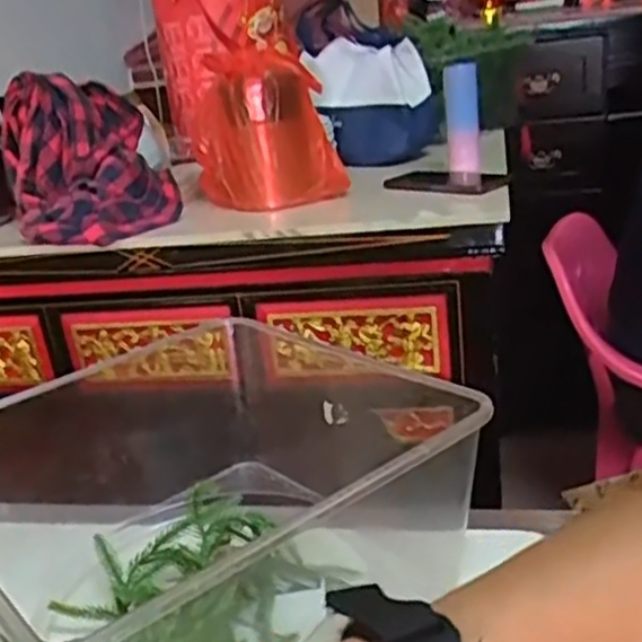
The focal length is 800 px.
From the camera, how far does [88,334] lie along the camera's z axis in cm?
112.7

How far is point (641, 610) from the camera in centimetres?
26.8

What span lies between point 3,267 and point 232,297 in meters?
0.317

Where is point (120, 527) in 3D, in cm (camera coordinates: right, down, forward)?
(-17.1, 17.6, 67.5)

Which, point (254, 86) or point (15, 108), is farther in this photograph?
point (15, 108)

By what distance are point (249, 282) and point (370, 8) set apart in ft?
4.985

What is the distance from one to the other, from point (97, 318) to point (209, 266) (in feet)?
0.628

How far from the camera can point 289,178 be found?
1.063 m

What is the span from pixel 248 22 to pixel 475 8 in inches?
34.46

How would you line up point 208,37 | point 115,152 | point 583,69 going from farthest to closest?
point 583,69 → point 208,37 → point 115,152

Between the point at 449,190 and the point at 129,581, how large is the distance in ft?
2.285

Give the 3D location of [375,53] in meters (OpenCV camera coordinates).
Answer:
(0.082, -0.402, 1.232)

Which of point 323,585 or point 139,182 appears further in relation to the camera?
point 139,182

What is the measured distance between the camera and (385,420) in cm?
112.0

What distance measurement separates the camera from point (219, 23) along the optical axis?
1431mm

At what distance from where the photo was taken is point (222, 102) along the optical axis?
1038 millimetres

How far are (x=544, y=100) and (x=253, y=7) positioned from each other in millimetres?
684

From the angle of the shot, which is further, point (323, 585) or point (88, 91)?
point (88, 91)

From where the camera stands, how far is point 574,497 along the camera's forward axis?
1.146 metres

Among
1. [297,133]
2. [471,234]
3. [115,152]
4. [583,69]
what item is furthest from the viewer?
[583,69]

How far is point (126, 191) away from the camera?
3.714 ft

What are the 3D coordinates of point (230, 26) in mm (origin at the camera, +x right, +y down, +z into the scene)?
(-158, -513, 1430)

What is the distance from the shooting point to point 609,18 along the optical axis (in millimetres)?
1682
